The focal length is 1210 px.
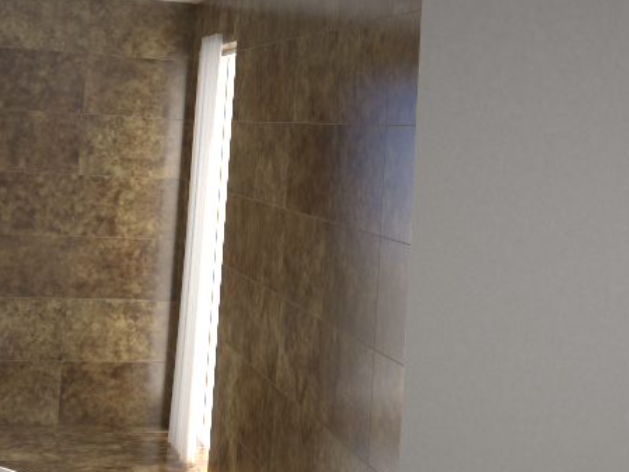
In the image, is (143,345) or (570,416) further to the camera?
(143,345)

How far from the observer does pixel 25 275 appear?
7.18 metres

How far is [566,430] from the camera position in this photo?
393cm

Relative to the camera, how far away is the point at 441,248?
12.3 feet

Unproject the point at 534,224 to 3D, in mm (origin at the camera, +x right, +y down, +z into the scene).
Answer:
(687, -40, 3841)

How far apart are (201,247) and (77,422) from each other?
149 centimetres

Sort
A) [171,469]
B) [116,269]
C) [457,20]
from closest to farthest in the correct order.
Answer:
[457,20], [171,469], [116,269]

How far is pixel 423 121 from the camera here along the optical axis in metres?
3.71

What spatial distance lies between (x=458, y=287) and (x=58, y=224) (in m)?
3.93

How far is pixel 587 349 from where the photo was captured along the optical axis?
3928mm

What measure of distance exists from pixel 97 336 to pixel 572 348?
13.1 feet

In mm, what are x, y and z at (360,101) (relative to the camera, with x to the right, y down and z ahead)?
(161, -467, 4213)

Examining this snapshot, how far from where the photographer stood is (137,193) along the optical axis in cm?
731

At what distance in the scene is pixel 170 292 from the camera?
7424 mm

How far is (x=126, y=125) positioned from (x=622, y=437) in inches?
161

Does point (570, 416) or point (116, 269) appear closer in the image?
point (570, 416)

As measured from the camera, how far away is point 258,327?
18.0ft

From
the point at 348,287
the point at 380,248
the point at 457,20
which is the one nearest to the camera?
the point at 457,20

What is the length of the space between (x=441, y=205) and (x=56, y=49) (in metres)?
3.98

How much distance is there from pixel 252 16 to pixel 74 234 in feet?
6.75

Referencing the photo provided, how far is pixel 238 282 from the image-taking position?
5.88 metres

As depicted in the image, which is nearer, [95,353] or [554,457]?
[554,457]

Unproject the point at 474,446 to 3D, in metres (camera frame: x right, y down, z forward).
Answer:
(0.48, 0.62, 3.85)
